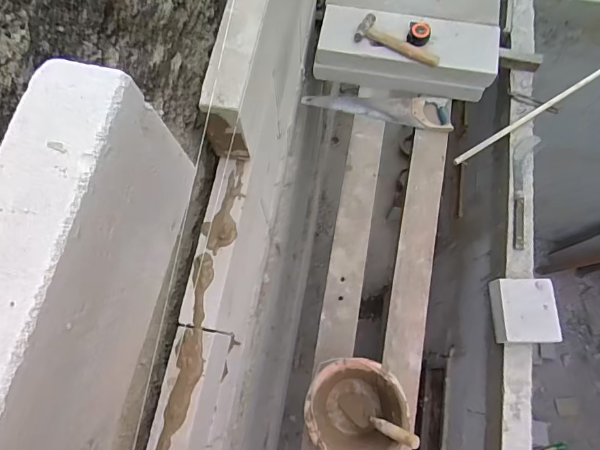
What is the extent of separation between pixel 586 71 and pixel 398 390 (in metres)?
1.841

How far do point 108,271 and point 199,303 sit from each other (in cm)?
50.1

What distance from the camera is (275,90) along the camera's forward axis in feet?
3.581

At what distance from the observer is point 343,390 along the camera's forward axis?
126.6cm

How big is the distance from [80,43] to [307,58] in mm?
1223

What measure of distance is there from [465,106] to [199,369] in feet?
6.785

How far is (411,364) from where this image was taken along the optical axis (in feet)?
4.202

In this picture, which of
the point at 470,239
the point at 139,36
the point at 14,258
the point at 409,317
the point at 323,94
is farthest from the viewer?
the point at 470,239

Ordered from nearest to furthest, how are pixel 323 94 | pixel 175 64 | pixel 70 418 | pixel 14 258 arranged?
pixel 14 258, pixel 70 418, pixel 175 64, pixel 323 94

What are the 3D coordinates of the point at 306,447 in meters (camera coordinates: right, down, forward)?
(0.019, 0.630, 1.203)

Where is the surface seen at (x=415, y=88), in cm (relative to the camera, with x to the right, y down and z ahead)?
(42.0, -49.7, 154.6)

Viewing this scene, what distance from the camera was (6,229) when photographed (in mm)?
296

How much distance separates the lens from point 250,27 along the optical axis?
2.634 feet

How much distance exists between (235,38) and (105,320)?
60.3 centimetres

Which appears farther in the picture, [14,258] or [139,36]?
[139,36]

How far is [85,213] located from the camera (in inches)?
12.26

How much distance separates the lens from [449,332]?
2.163 m

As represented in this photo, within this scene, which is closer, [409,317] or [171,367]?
[171,367]

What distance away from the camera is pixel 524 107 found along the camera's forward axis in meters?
1.658

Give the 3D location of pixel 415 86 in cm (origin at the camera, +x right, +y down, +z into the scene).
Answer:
(41.7, -50.1, 153.7)

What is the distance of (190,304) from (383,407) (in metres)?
0.643

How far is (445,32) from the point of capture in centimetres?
143.2
